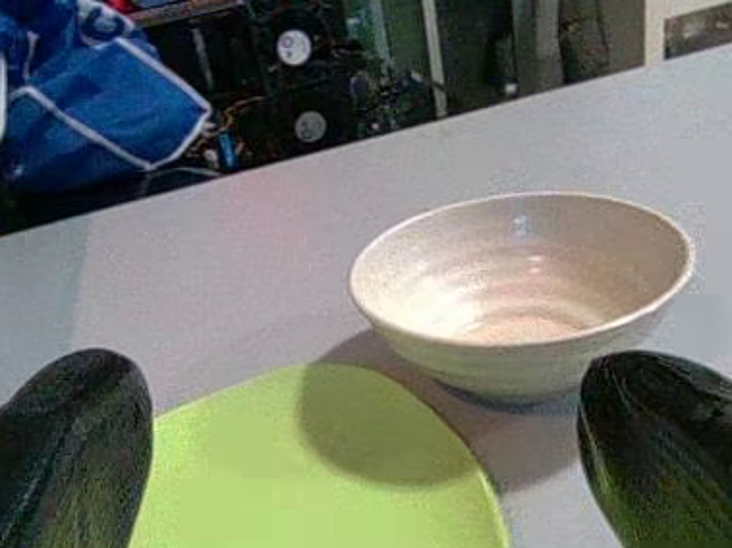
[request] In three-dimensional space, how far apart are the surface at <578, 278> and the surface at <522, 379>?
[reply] 9.2 cm
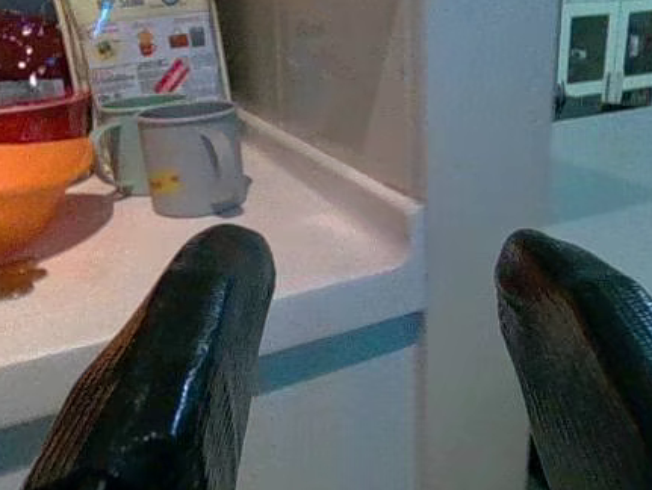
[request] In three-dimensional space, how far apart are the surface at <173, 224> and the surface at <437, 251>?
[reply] 20.8 cm
